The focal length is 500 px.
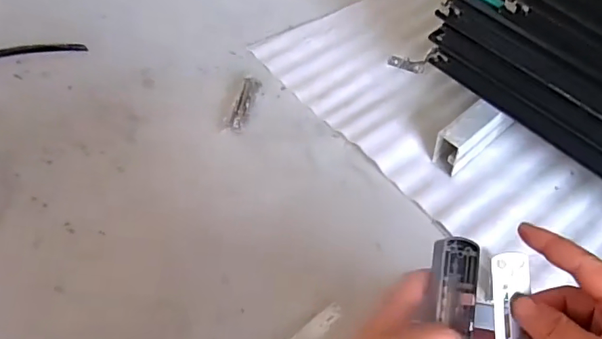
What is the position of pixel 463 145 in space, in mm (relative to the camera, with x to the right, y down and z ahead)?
(330, -48, 961)

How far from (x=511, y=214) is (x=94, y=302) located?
80.4 centimetres

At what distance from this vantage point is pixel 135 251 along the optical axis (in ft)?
3.204

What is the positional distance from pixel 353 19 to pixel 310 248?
609mm

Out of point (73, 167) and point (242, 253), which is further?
point (73, 167)

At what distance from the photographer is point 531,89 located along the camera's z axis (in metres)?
0.921

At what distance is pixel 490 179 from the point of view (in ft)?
3.332

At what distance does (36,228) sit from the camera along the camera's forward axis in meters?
1.039

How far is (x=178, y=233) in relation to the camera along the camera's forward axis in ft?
3.232

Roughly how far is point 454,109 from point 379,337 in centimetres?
95.8

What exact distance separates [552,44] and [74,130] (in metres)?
1.044

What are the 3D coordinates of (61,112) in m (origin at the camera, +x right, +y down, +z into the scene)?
(-0.542, -0.131, 1.255)

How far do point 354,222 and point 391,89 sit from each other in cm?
36.8

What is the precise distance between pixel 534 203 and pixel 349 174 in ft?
1.286

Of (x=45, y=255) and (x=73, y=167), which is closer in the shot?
(x=45, y=255)

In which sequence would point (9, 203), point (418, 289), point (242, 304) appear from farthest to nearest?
point (9, 203)
point (242, 304)
point (418, 289)

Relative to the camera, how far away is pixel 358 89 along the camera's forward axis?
121.5 centimetres

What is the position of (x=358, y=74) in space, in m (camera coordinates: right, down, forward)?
(0.154, -0.237, 1.253)

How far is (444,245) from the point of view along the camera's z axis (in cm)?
33.7

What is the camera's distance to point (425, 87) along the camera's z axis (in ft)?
3.931

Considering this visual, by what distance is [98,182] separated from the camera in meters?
1.076

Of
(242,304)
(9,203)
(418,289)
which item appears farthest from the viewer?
(9,203)
